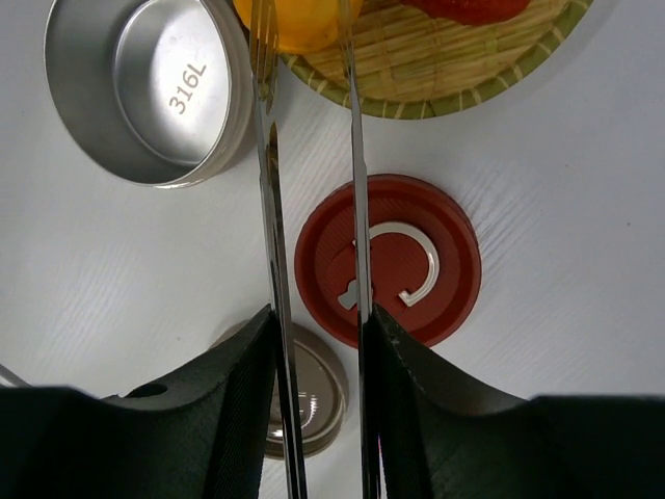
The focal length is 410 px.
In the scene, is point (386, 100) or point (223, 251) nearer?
point (386, 100)

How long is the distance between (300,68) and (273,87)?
29 millimetres

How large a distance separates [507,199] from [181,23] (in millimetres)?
221

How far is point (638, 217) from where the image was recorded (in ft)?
0.739

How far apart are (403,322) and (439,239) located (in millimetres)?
60

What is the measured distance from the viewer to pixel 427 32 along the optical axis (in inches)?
8.20

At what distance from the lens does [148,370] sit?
0.346 meters

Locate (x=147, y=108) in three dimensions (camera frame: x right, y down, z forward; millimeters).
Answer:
(-121, -94, 263)

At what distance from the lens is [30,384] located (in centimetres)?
38.5

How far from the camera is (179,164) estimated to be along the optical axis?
26.6 centimetres

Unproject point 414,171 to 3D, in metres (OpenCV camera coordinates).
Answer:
(0.049, -0.049, 0.244)

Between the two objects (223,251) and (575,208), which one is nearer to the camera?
(575,208)

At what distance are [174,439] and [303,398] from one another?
0.901ft

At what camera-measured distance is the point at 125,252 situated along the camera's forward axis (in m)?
0.310

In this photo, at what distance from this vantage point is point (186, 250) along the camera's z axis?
0.975ft

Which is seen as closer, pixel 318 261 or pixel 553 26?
pixel 553 26

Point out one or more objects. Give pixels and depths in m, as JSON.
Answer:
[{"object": "orange-yellow ball", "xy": [302, 25], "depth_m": 0.188}, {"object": "woven plate", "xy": [457, 73], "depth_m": 0.207}]

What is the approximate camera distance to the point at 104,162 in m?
0.229
